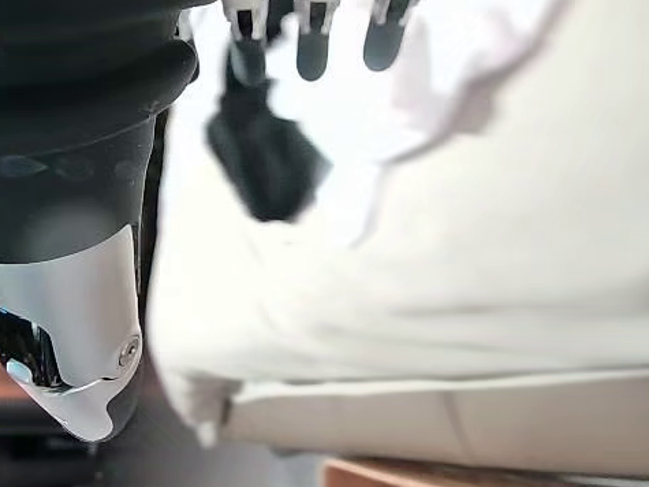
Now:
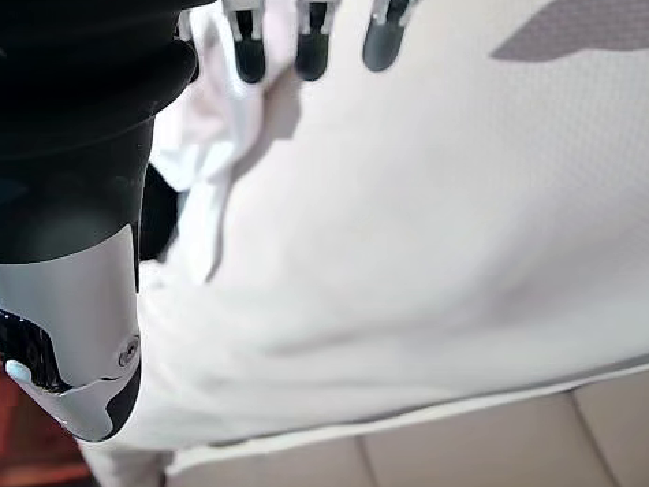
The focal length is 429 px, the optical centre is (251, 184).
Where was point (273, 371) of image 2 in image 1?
[393, 328]
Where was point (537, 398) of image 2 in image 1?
[643, 377]
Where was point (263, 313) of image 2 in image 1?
[401, 280]
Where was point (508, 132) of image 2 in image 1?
out of view
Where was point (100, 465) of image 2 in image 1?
[174, 386]
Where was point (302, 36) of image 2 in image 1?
on the gripper
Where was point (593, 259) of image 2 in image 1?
out of view
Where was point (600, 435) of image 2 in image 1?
out of view
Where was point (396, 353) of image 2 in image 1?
[526, 327]
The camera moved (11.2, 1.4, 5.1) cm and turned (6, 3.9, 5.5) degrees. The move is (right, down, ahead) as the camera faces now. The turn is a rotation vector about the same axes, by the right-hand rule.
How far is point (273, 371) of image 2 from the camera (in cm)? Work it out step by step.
Match in image 1: (393, 328)
Lens distortion: small
With the camera's turn undone = (393, 328) rotated by (-6, -3.9, -5.5) degrees = (382, 363)
Disparity in x = 382 − 273 = 109 px
Pixels from centre = 382 − 251 = 131 px
Depth = (focal length × move right − pixels from centre × move ahead) / disparity = (429 × 11.2 − 131 × 5.1) / 109 = (4804.8 − 668.1) / 109 = 4136.7 / 109 = 38.0 cm
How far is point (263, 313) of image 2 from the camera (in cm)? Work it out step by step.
Match in image 1: (401, 280)
Lens distortion: small
With the camera's turn undone = (401, 280) rotated by (-6, -3.9, -5.5) degrees = (383, 312)
Disparity in x = 383 − 263 = 120 px
Pixels from centre = 383 − 251 = 132 px
Depth = (focal length × move right − pixels from centre × move ahead) / disparity = (429 × 11.2 − 132 × 5.1) / 120 = (4804.8 − 673.2) / 120 = 4131.6 / 120 = 34.4 cm
